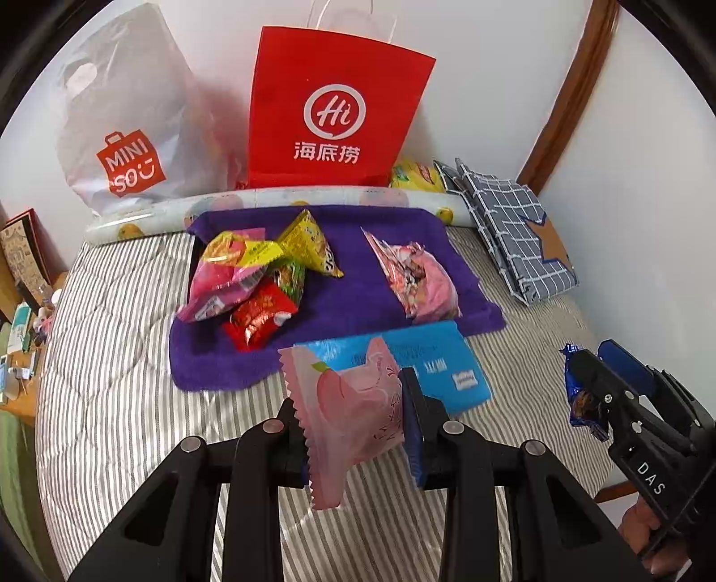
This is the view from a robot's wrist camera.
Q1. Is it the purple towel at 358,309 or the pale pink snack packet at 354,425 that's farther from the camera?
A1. The purple towel is the more distant one.

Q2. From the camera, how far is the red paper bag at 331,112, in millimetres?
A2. Its depth is about 303 mm.

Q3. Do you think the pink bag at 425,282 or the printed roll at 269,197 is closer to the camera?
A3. The pink bag is closest.

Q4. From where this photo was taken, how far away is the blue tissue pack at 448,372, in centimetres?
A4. 22 cm from the camera.

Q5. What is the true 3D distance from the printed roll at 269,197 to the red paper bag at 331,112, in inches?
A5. Roughly 6 in in a straight line.

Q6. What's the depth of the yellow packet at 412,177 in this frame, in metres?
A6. The camera is 0.47 m from the yellow packet at 412,177.

